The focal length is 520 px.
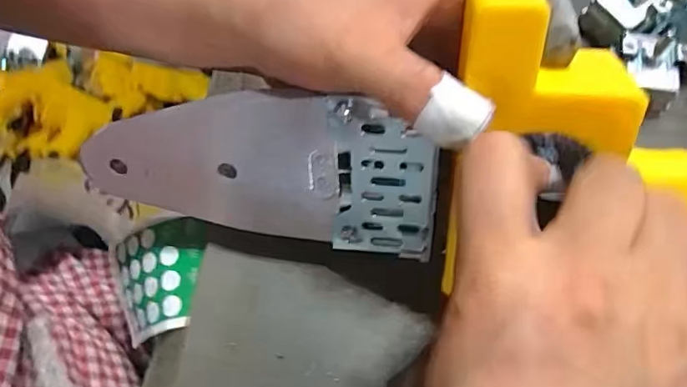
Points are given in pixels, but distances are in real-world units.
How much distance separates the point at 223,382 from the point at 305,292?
0.06 m

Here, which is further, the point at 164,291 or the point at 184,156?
the point at 164,291

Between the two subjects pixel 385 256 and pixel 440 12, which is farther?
pixel 385 256

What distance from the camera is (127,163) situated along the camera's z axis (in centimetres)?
23.6

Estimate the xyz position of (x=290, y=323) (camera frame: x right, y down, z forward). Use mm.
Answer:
(-25, 61, 246)

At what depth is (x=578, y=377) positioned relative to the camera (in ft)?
0.39

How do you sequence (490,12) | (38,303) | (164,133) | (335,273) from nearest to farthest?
(490,12)
(164,133)
(335,273)
(38,303)

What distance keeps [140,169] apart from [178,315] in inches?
2.90

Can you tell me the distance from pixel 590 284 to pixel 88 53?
3.587 ft

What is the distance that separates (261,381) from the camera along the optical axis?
23.8 centimetres

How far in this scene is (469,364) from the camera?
13.0cm

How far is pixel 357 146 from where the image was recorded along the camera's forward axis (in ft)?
0.70

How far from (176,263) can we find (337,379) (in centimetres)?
10.0

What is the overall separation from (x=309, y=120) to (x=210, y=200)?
0.06 meters

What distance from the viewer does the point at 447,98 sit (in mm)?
171

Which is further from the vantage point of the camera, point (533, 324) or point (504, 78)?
point (504, 78)

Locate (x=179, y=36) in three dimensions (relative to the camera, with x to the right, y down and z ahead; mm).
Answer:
(-71, -68, 226)

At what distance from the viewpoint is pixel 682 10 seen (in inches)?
11.09

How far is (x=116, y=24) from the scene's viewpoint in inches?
9.25

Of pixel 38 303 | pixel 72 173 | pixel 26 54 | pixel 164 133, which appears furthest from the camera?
pixel 26 54

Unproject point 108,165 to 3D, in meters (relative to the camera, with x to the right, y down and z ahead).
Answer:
(-0.108, -0.013, 0.237)

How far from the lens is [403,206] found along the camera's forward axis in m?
0.23

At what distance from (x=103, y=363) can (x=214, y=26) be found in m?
0.22
